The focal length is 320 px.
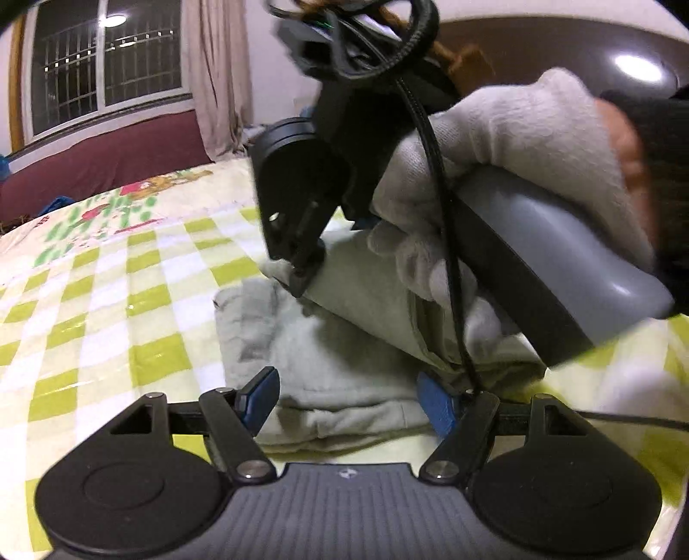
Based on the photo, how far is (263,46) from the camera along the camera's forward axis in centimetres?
174.3

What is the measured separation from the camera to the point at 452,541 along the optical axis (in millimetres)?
39

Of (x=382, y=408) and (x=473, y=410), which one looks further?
(x=382, y=408)

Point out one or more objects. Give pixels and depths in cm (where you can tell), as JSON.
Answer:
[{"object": "pale curtain", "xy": [215, 77], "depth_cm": 160.3}, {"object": "pale grey-green pants", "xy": [327, 366], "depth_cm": 20.1}, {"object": "bed", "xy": [107, 301], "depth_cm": 31.1}, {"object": "barred window", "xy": [107, 64]}]

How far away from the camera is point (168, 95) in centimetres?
162.6

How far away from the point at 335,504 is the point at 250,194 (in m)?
0.70

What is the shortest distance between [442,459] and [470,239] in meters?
0.07

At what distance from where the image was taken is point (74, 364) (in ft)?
0.71

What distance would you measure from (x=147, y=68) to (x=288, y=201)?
2522 millimetres

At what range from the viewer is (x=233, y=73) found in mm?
1691

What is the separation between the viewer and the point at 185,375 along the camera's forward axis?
224 mm

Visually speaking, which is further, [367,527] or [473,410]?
[473,410]

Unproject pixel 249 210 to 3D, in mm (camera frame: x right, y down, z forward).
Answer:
(-186, -169, 586)

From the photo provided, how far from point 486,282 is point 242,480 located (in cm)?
9.1

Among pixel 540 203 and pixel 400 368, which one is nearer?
pixel 540 203

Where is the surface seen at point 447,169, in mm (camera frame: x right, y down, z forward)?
(33, -41, 94)

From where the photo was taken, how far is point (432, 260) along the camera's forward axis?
11.2 centimetres

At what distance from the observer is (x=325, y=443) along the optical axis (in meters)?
0.18
